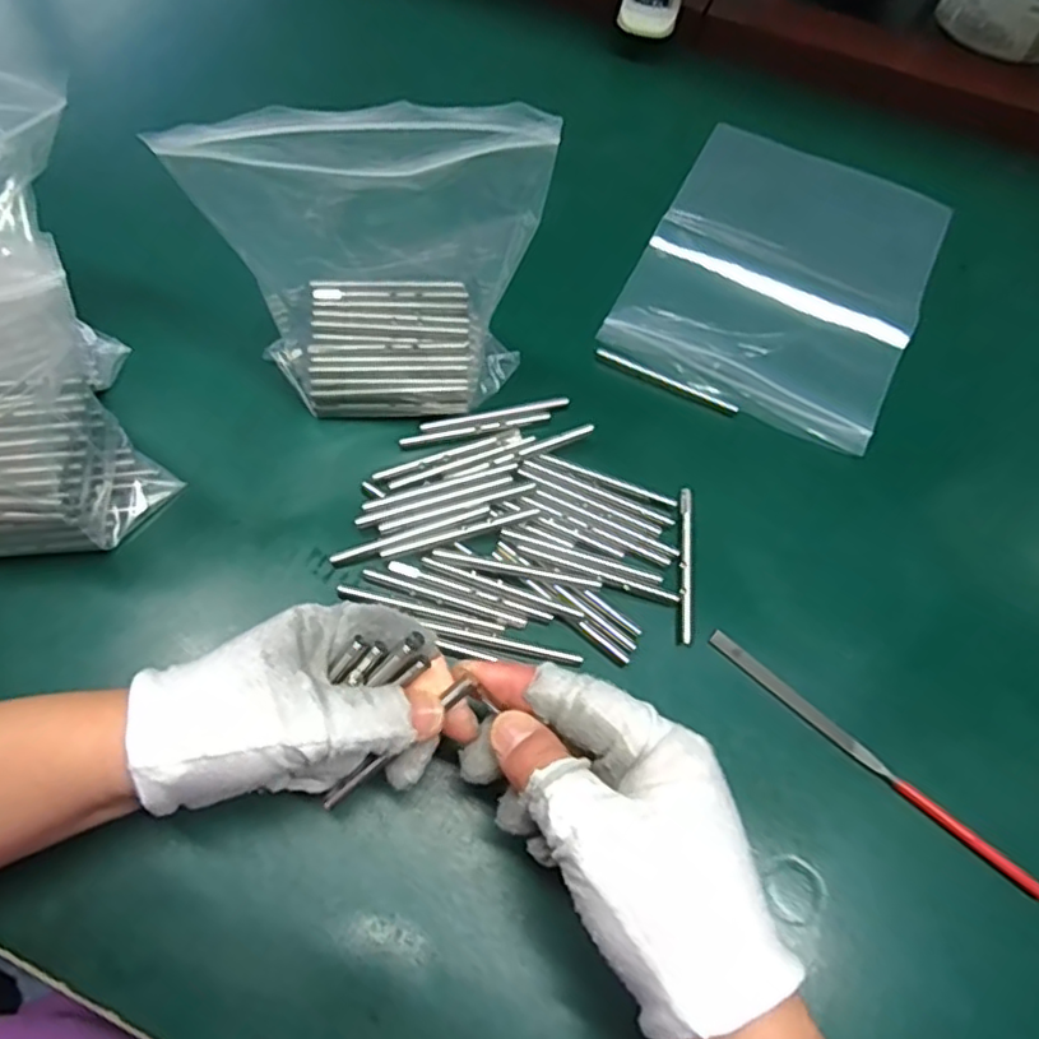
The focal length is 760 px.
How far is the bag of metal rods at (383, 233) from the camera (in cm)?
33.3
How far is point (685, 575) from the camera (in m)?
0.356
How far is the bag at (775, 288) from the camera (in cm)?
44.1
